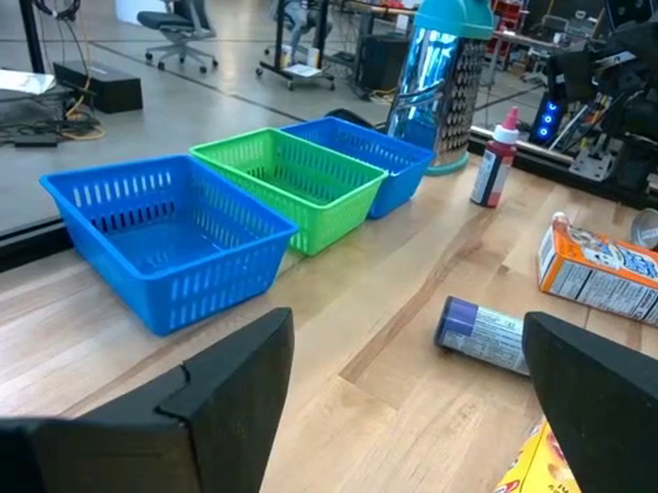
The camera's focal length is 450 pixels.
The Euclidean distance from the gripper fingertips to the orange box near (599, 271) is 15.1 inches.
